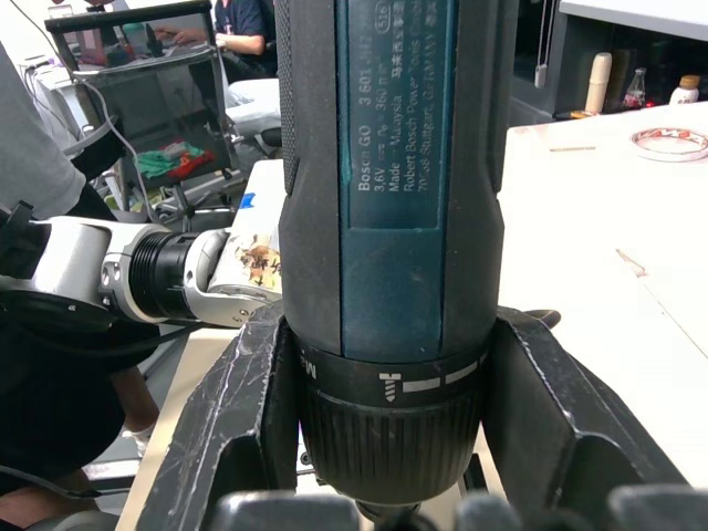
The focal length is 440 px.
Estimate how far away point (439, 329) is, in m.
0.07
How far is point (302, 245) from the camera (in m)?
0.07
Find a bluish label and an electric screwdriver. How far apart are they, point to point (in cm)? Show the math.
Bluish label: pixel (396, 35), depth ≈ 5.8 cm
Electric screwdriver: pixel (394, 85), depth ≈ 5.9 cm
Gap across the image ≈ 0.6 cm
Depth gap = 5.9 − 5.8 = 0.1 cm
Total distance = √(gap across the image² + depth gap²) = √(0.6² + 0.1²) = 0.6 cm
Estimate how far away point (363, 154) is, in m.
0.06
